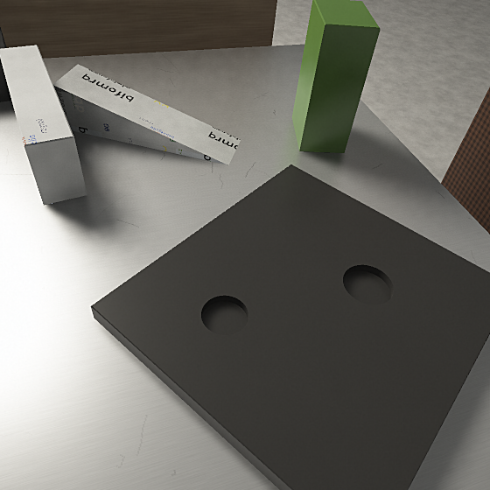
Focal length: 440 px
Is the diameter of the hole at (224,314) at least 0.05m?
No
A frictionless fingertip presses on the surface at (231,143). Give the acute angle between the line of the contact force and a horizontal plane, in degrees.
75
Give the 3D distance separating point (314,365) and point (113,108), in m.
0.26
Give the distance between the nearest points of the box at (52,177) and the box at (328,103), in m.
0.18
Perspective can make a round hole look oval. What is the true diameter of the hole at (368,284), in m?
0.03
